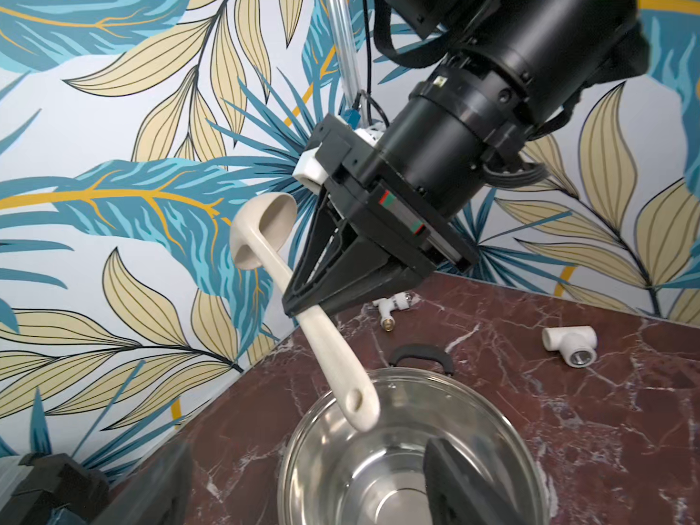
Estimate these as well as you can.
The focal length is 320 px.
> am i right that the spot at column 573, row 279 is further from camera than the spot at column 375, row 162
yes
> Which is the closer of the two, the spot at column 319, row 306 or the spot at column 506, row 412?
the spot at column 319, row 306
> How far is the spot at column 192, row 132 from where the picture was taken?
563 millimetres
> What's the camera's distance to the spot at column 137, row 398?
549 millimetres
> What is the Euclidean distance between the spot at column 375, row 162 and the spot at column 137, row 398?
645 millimetres
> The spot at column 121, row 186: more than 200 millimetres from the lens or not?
yes
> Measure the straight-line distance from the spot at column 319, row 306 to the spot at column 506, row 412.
435 millimetres
